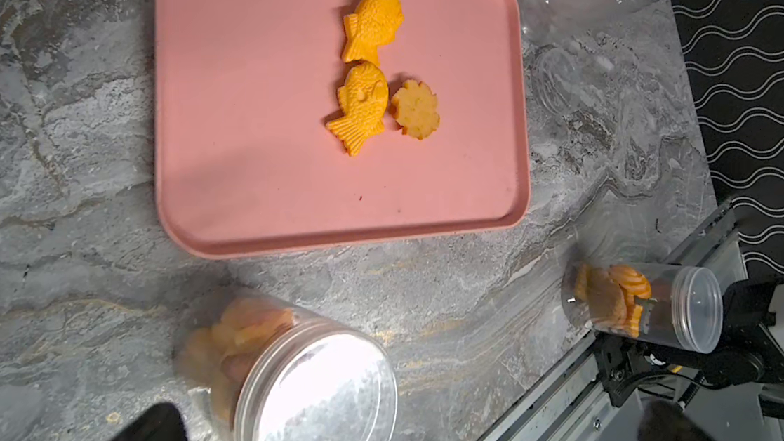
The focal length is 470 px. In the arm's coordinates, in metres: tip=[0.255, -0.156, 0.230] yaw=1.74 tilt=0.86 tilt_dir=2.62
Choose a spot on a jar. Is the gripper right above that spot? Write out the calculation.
Jar: pixel (293, 384)
Where the gripper would land: (188, 316)
Offset right in the picture ~ 0.010 m
Offset up in the picture ~ -0.011 m
Picture right, in the arm's axes = (cos(yaw), sin(yaw)) = (cos(1.74), sin(1.74)) = (-0.168, 0.986)
Picture up, in the arm's axes = (-sin(yaw), cos(yaw)) = (-0.986, -0.168)
Move = offset right * picture right + offset up * picture up = 0.010 * (-0.168, 0.986) + (-0.011) * (-0.986, -0.168) = (0.009, 0.012) m
New position = tip + move = (0.255, -0.156) + (0.009, 0.012) = (0.264, -0.144) m
Distance to move = sqrt(0.009**2 + 0.012**2) = 0.015 m
Lined up (within 0.02 m)? 0.015 < 0.02, so yes
